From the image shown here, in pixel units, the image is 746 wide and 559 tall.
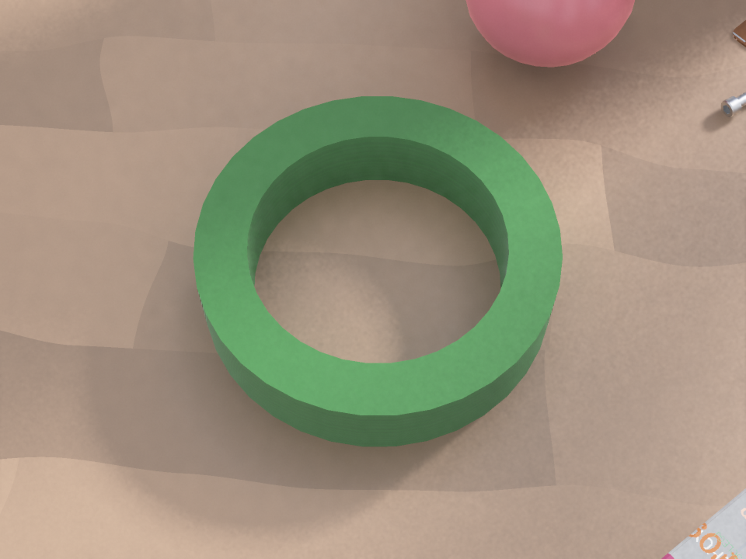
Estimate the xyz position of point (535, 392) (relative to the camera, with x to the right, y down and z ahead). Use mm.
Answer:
(48, 33, 342)

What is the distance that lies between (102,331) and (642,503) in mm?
166

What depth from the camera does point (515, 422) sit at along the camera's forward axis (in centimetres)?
33.8

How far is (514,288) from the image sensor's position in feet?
1.088

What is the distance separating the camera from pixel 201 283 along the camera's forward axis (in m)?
0.332

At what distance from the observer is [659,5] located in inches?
16.26

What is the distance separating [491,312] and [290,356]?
0.189 feet

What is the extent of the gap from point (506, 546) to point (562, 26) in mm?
158

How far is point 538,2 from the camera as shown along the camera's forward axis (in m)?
0.357

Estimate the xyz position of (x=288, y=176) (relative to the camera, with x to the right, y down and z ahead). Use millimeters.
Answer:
(-26, -31, 356)

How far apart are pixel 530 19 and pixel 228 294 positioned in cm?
12.7

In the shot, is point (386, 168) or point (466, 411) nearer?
point (466, 411)

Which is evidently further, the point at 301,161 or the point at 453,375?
the point at 301,161

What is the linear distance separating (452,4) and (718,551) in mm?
217

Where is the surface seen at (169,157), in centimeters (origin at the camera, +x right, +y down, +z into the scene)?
(-6.6, -4.0, 38.2)

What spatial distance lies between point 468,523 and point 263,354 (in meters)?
0.074

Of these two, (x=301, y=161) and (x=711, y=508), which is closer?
(x=711, y=508)

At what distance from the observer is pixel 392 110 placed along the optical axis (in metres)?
0.361

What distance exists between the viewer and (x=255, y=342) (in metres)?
0.324

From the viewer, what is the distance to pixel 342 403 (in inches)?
12.40

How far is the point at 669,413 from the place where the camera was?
13.36 inches
